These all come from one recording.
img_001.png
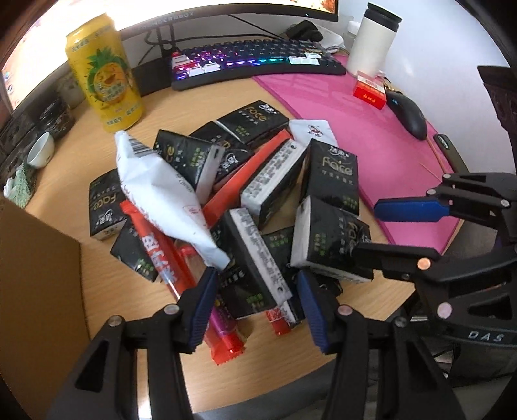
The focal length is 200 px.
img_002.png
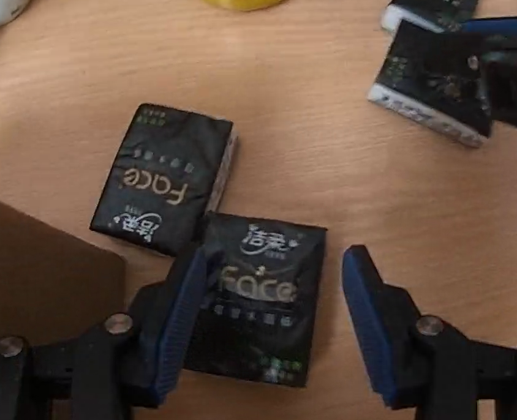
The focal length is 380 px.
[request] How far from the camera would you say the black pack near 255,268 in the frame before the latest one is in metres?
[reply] 0.105m
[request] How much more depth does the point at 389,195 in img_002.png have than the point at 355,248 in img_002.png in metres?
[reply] 0.044m
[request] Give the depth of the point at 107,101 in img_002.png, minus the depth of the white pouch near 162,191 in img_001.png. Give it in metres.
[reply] 0.064m
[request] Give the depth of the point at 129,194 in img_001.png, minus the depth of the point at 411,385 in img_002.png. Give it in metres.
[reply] 0.043m
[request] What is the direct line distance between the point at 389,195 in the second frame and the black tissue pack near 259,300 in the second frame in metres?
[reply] 0.073m
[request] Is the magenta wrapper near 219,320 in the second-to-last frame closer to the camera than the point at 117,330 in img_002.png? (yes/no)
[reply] no
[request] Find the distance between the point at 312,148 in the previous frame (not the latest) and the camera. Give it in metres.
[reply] 0.147m
